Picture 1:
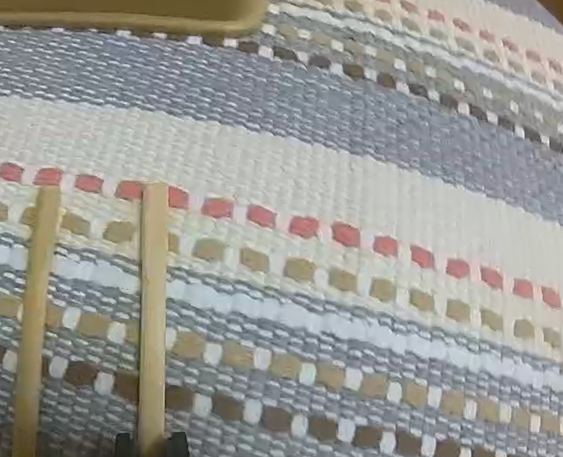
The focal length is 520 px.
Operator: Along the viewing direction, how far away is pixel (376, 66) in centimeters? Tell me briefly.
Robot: Approximately 19.4 cm.
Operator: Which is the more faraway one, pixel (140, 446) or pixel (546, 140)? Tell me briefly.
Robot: Looks like pixel (546, 140).
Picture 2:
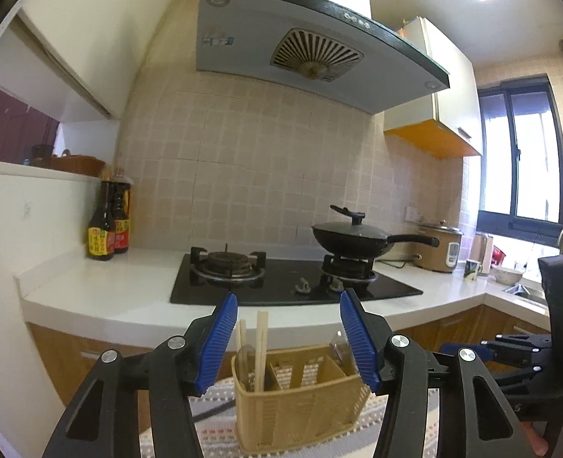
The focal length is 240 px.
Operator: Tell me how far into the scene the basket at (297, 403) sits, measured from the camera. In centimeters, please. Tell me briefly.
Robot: About 21.3 cm from the camera.
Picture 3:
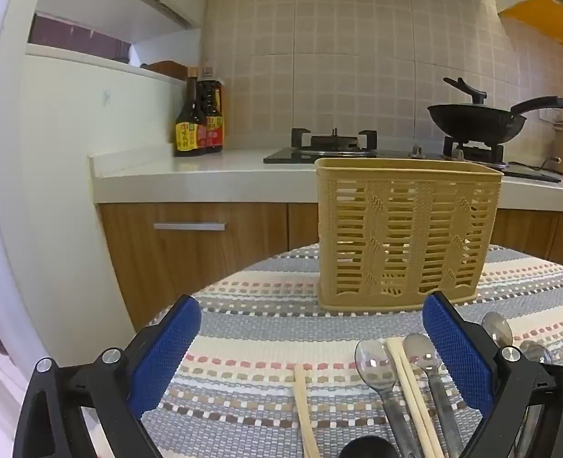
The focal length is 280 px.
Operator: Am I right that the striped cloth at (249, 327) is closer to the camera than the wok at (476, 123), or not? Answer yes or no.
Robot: yes
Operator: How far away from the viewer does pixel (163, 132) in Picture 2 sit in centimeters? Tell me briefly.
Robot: The depth is 81.4 cm.
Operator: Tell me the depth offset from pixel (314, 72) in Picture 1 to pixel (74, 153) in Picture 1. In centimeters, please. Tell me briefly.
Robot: About -3.3 cm.
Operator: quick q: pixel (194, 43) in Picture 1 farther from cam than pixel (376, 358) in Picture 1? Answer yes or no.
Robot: yes
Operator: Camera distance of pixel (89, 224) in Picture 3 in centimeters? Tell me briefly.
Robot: Looks like 46.4 cm.
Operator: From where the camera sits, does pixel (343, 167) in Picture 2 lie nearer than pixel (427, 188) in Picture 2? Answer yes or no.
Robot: yes
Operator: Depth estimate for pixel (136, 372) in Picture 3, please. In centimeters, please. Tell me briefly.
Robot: About 6.5 cm.
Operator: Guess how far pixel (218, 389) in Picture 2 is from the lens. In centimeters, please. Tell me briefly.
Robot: It's roughly 34.1 cm from the lens.
